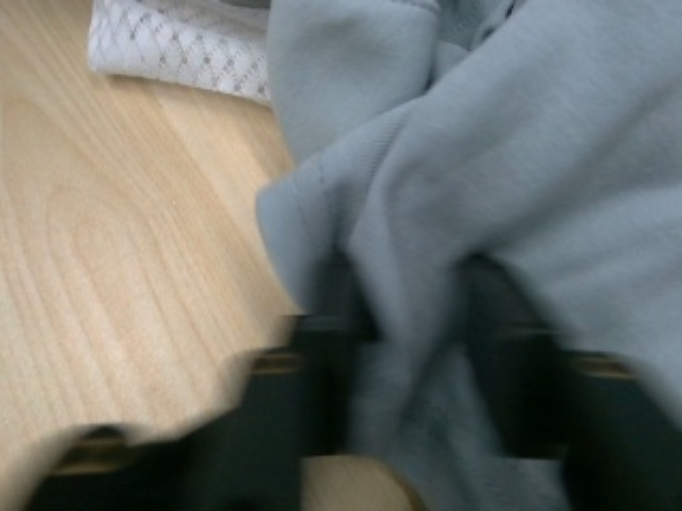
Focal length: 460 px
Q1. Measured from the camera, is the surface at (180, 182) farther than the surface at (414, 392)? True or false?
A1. True

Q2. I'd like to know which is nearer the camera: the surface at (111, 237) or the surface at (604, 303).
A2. The surface at (604, 303)

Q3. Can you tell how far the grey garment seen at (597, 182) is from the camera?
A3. 9.2 centimetres

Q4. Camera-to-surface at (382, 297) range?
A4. 8.8 centimetres

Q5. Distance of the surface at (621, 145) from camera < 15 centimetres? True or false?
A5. True

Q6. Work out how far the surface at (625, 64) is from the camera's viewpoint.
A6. 8.7 centimetres

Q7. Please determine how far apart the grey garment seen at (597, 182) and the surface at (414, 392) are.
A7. 5.7 centimetres

